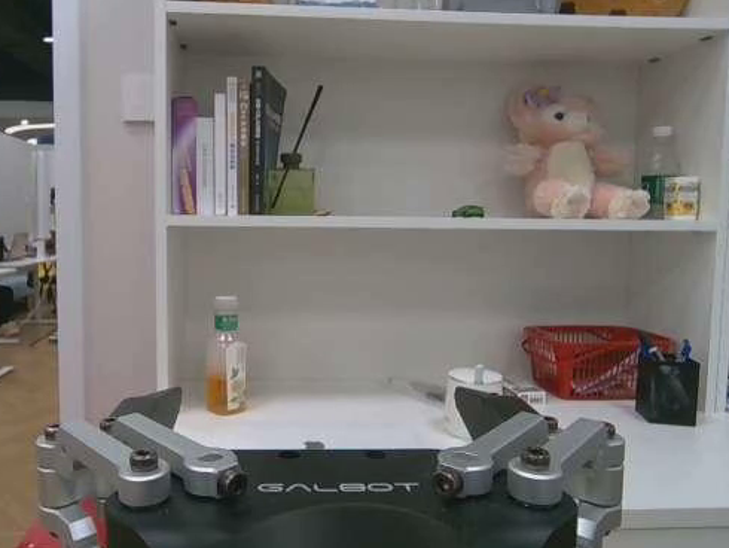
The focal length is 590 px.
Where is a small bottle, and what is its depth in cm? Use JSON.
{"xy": [225, 349], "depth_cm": 99.8}
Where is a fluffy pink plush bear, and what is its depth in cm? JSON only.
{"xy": [560, 158], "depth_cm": 112.2}
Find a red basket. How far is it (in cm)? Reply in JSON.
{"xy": [579, 361], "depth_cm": 108.6}
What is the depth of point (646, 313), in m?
1.213
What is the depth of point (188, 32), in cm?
104.2
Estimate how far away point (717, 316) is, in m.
1.033
